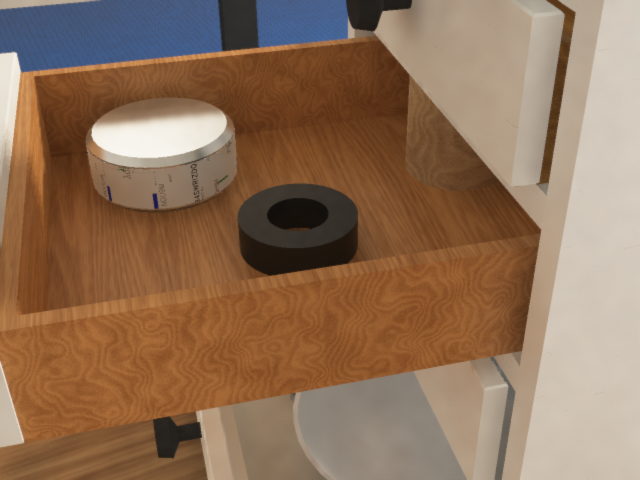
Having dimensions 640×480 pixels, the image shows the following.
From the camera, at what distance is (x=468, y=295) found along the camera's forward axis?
357 millimetres

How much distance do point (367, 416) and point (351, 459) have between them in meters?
0.041

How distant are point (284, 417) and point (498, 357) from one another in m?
0.227

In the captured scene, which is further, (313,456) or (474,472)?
(313,456)

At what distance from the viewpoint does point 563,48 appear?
30.3 cm

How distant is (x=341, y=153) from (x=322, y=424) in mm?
177

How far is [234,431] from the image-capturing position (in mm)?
503

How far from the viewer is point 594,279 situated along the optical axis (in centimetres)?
33.4

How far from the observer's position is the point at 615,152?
11.88 inches

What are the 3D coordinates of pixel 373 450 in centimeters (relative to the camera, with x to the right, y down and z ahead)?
(3.5, 13.7, 55.5)

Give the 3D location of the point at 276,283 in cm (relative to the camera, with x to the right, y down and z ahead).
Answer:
(-1.7, 1.7, 33.2)

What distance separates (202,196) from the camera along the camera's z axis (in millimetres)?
479

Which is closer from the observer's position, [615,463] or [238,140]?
[615,463]

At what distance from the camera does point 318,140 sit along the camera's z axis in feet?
1.801

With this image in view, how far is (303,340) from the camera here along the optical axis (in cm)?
34.8

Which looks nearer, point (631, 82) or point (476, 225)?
point (631, 82)

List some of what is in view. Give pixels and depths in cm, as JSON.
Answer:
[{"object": "can", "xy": [162, 154], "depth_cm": 46.2}]

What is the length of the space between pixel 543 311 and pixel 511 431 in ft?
0.259
